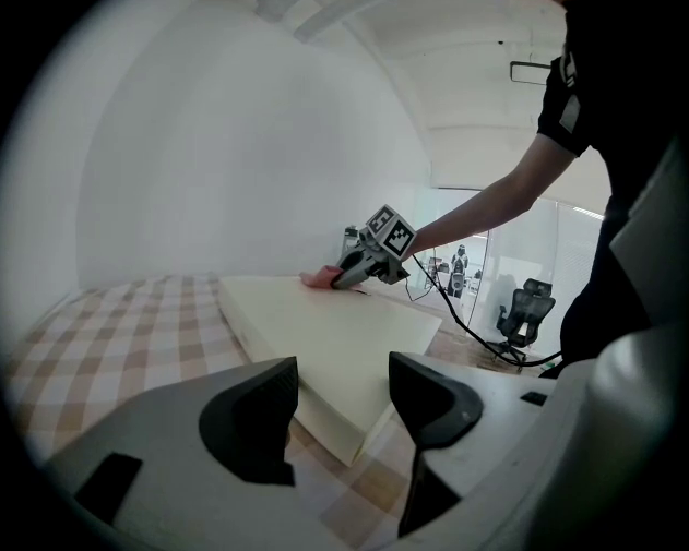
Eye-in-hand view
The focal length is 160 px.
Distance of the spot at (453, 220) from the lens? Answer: 29.5 centimeters
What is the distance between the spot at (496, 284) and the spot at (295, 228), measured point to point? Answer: 305.7 centimeters
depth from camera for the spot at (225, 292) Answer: 18.2 centimeters
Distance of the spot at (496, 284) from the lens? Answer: 211.0 centimeters
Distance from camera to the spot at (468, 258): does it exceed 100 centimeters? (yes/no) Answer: yes
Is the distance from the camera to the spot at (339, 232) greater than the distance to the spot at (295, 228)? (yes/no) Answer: yes
